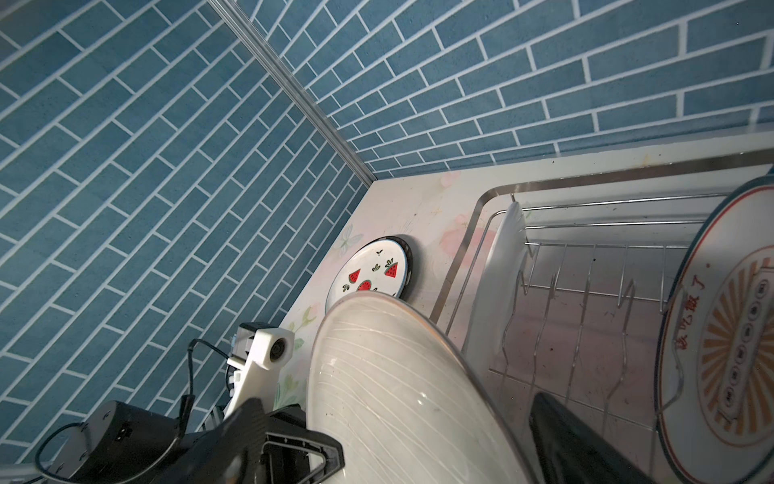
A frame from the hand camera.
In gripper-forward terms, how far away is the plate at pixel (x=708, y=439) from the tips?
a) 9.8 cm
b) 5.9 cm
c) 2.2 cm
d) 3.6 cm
d
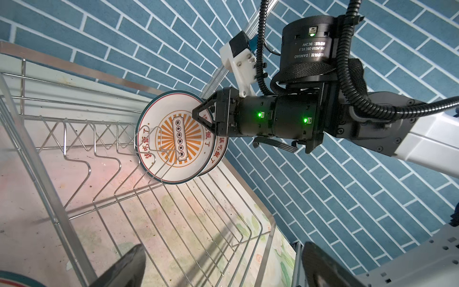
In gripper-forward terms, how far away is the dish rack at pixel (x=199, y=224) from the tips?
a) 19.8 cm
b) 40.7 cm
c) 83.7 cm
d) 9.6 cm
a
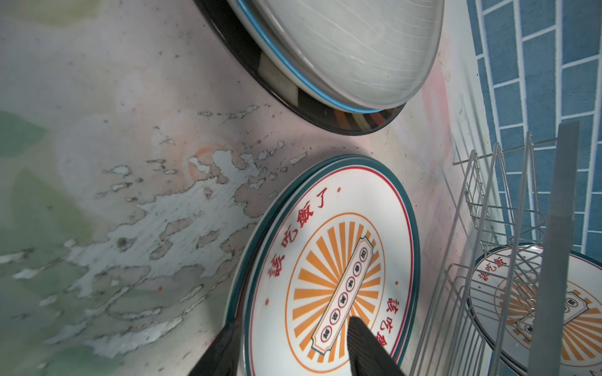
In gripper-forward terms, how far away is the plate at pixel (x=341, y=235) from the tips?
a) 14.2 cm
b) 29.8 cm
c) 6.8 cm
c
